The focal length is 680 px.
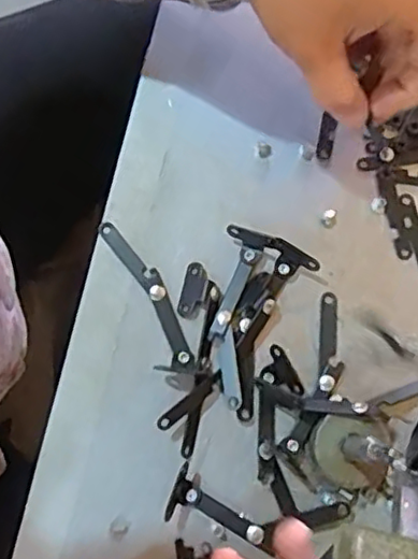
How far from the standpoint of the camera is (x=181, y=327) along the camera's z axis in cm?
35.7

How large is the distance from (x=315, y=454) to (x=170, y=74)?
0.22 metres

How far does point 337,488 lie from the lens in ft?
1.12

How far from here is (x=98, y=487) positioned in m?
0.34

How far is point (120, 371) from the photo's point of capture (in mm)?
350

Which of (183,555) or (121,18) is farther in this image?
(121,18)

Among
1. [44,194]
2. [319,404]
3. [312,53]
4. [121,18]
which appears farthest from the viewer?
[44,194]

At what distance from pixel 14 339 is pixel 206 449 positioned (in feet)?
0.67

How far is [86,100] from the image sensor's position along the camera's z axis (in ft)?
2.00

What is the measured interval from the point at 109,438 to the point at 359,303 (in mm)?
151

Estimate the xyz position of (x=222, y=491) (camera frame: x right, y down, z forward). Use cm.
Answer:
(0.7, 10.8, 34.0)

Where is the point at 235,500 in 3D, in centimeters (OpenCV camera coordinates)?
(1.4, 11.1, 33.9)

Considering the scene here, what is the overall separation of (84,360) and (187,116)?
148 mm

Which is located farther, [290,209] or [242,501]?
[290,209]

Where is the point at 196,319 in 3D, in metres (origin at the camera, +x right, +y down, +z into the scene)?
(-0.007, 0.022, 0.358)

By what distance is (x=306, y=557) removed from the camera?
0.28m

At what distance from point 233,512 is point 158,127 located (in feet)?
0.69

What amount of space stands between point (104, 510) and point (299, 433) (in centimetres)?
10.6

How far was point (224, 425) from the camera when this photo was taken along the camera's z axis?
34.8cm

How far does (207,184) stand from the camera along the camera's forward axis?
376mm

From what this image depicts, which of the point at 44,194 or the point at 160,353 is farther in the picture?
the point at 44,194

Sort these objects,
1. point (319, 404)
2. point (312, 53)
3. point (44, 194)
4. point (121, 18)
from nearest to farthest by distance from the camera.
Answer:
point (312, 53)
point (319, 404)
point (121, 18)
point (44, 194)

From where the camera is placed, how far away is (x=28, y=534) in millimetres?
329
